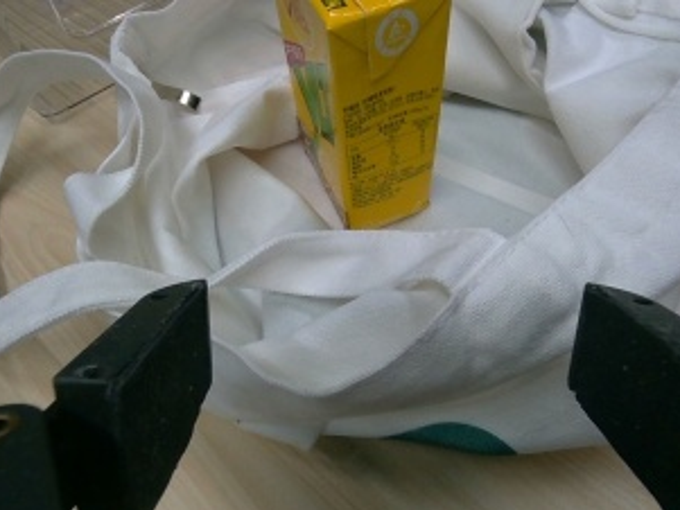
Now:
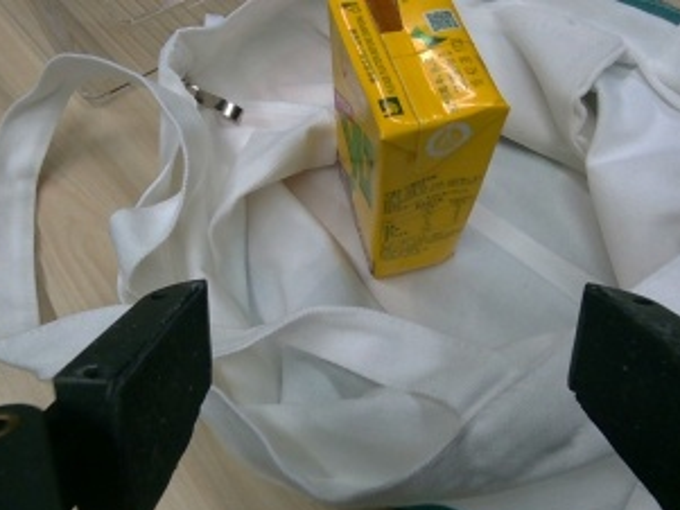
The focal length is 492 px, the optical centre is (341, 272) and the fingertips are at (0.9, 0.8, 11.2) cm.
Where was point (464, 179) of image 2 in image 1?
[422, 92]
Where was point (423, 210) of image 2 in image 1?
[387, 135]
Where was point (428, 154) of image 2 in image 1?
[379, 52]
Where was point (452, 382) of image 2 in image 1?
[439, 262]
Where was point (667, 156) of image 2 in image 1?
[623, 67]
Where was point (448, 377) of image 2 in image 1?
[433, 262]
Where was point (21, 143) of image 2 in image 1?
out of view
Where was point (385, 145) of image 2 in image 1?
[332, 39]
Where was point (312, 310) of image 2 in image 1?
[282, 238]
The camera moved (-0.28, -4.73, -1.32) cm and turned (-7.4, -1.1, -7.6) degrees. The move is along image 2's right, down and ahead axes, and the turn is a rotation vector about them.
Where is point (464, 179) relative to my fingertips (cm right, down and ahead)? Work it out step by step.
In image 1: (422, 92)
Lens distortion: small
With the camera's turn undone = (422, 92) rotated by (7.4, 1.1, 7.6) degrees = (466, 29)
Shift in y = 29 − 179 = -150 px
Pixels from centre = 29 − 272 = -243 px
Depth = (focal length × move down − pixels from centre × move ahead) / shift = (492 × (-4.73) − (-243) × (-1.32)) / (-150) = (-2327.16 − 320.76) / (-150) = -2647.92 / (-150) = 17.7 cm
Right of the camera = (x − centre x) × depth / focal length = (464 − 341) × 17.7 / 492 = 4.4 cm
Down from the camera = (y − centre y) × depth / focal length = (179 − 272) × 17.7 / 492 = -3.3 cm
Offset = (right, down, depth) − fingertips = (4.4, -3.3, 17.7) − (0.9, 0.8, 11.2) = (3.5, -4.1, 6.5) cm
Between the fingers? no
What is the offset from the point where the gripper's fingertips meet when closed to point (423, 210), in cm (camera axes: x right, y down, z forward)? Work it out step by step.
In image 1: (387, 135)
Lens distortion: small
With the camera's turn undone = (387, 135) rotated by (7.4, 1.1, 7.6) degrees = (422, 72)
Shift in y = 72 − 210 = -138 px
Pixels from centre = 72 − 272 = -200 px
Depth = (focal length × move down − pixels from centre × move ahead) / shift = (492 × (-4.73) − (-200) × (-1.32)) / (-138) = (-2327.16 − 264) / (-138) = -2591.16 / (-138) = 18.8 cm
Right of the camera = (x − centre x) × depth / focal length = (423 − 341) × 18.8 / 492 = 3.1 cm
Down from the camera = (y − centre y) × depth / focal length = (210 − 272) × 18.8 / 492 = -2.4 cm
Offset = (right, down, depth) − fingertips = (3.1, -2.4, 18.8) − (0.9, 0.8, 11.2) = (2.2, -3.2, 7.6) cm
Between the fingers? no
